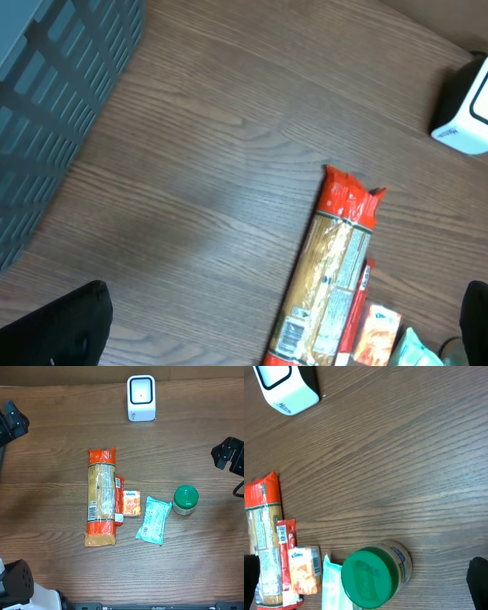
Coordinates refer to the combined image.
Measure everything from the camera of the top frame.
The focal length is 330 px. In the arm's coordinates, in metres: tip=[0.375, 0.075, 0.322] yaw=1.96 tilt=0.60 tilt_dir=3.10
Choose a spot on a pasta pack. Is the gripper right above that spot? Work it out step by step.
Pasta pack: pixel (337, 279)
Going straight down, the gripper lands at: (207, 228)
Gap right in the picture ≈ 0.158 m
Gap up in the picture ≈ -0.062 m
Picture right, in the arm's axes = (cos(yaw), sin(yaw)) = (cos(1.96), sin(1.96)) = (-0.379, 0.925)
Picture up, in the arm's axes = (-sin(yaw), cos(yaw)) = (-0.925, -0.379)
Move = gap right × picture right + gap up × picture up = 0.158 × (-0.379, 0.925) + (-0.062) × (-0.925, -0.379) = (-0.003, 0.170) m
New position = tip + move = (0.375, 0.075) + (-0.003, 0.170) = (0.372, 0.245) m
Distance to move = √((-0.003)² + 0.170²) = 0.170 m
Lined up (within 0.02 m)? 0.170 ≥ 0.02, so no
